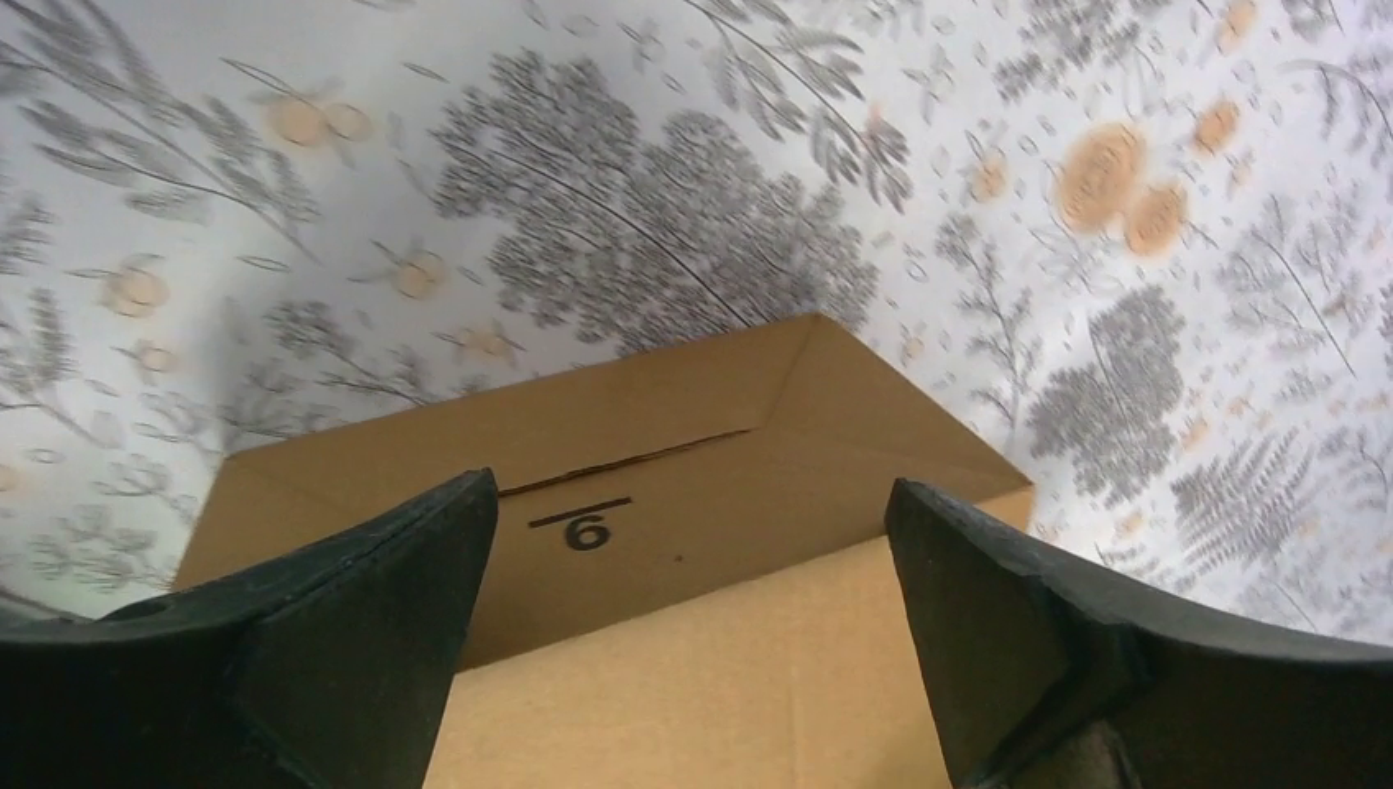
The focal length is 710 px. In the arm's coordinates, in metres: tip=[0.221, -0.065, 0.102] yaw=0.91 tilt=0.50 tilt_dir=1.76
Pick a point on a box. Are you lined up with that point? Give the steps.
Box: at (698, 461)
Spot straight below the gripper: (593, 324)
Offset right in the image ≈ 0.013 m
Offset up in the image ≈ -0.013 m
Image right, in the arm's axes = (cos(yaw), sin(yaw)) = (cos(0.91), sin(0.91)) = (0.614, 0.790)
Image up, in the arm's axes = (-sin(yaw), cos(yaw)) = (-0.790, 0.614)
Move = offset right × image right + offset up × image up = 0.013 × (0.614, 0.790) + (-0.013) × (-0.790, 0.614) = (0.018, 0.002) m
New position = tip + move = (0.221, -0.065) + (0.018, 0.002) = (0.239, -0.063) m
Length of the move = √(0.018² + 0.002²) = 0.018 m
Lined up (within 0.02 m)? 0.018 < 0.02, so yes
